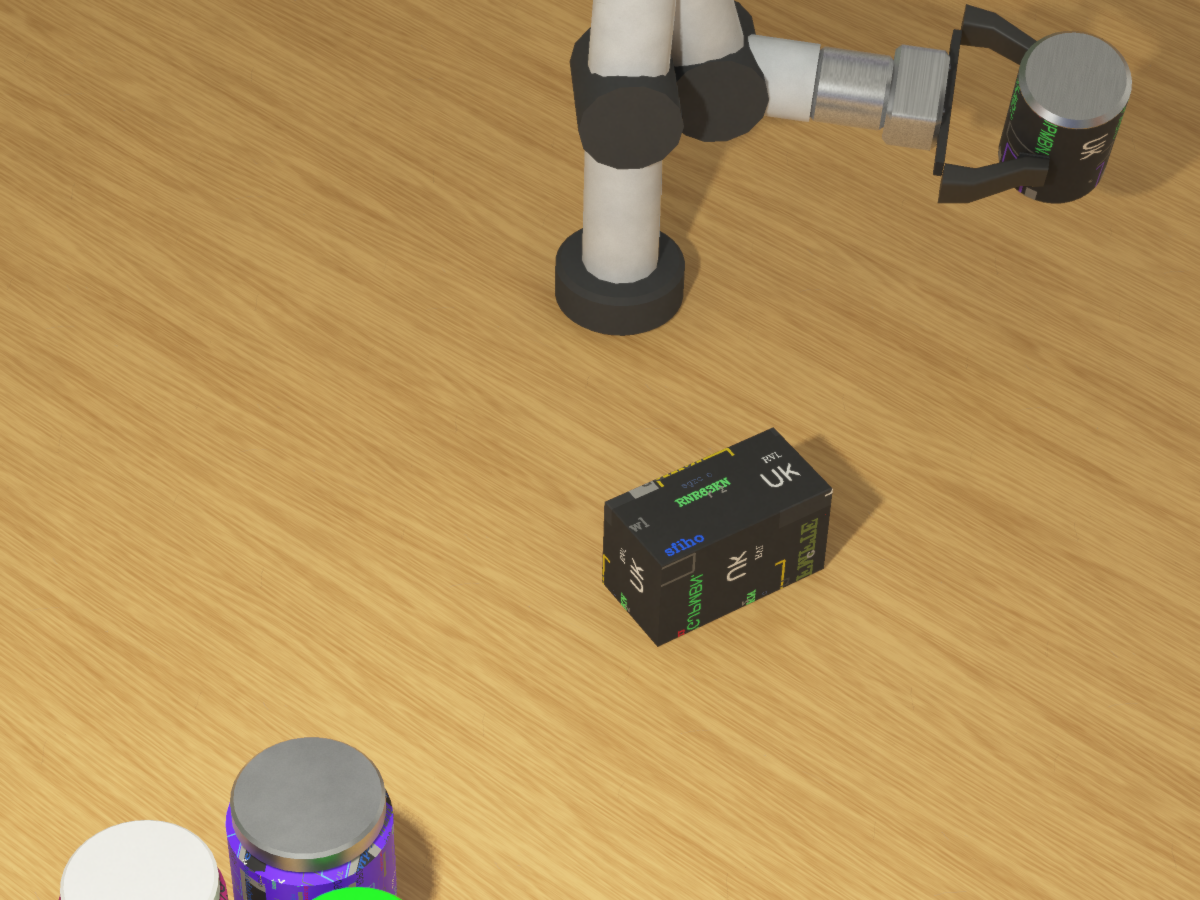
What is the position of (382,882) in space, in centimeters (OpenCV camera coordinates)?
(-11.6, 23.0, 151.0)

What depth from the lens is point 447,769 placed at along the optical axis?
167.7 cm

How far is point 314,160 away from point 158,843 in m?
0.751

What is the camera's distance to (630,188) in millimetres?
1880

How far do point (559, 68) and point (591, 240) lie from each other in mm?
285

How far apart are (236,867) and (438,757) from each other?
0.700ft

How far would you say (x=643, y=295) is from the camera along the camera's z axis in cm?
192.9

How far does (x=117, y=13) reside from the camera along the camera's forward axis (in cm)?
220.4

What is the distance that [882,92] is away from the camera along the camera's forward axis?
6.175ft

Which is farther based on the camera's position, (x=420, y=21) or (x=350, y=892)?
(x=420, y=21)

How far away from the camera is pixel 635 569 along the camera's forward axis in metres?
1.733

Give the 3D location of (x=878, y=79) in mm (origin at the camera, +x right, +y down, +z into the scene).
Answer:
(185, -246, 1883)

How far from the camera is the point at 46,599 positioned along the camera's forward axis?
176.7 cm

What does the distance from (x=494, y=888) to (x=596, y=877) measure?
0.193 feet

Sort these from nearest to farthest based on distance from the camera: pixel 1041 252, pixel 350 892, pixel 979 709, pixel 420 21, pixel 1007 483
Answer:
pixel 350 892, pixel 979 709, pixel 1007 483, pixel 1041 252, pixel 420 21

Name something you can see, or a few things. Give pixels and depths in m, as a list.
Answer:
- jar (309, 823): 1.478 m

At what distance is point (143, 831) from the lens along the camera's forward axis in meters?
1.460

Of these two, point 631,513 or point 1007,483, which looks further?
point 1007,483
